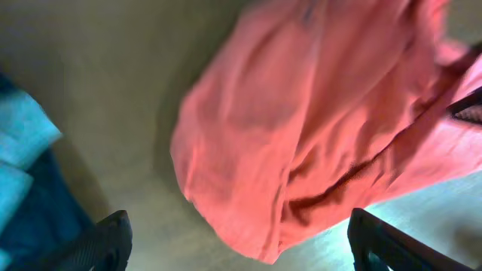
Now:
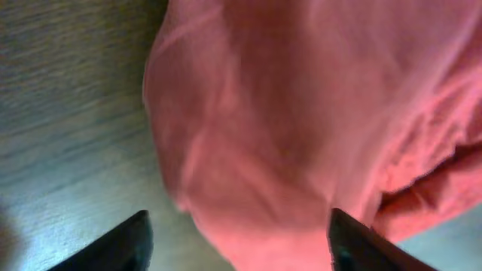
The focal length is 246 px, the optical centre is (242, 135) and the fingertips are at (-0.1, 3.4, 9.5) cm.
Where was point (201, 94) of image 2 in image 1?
[191, 147]
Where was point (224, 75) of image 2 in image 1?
[200, 140]
